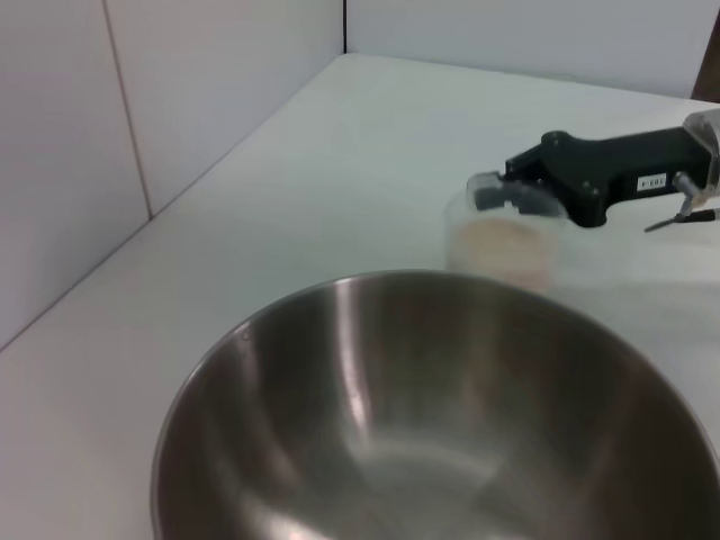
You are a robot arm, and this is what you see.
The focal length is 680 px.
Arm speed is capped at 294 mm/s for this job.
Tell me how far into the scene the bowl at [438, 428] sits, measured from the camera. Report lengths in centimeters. Roughly 38.7 cm
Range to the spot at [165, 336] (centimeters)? Roughly 45.5 cm
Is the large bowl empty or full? Empty
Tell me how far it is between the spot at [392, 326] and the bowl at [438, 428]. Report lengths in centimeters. Roughly 6.3 cm
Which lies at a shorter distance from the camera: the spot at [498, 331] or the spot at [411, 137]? The spot at [498, 331]
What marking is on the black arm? Small white label with dark text
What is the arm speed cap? 294 mm/s
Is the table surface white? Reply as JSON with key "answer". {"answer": "yes"}
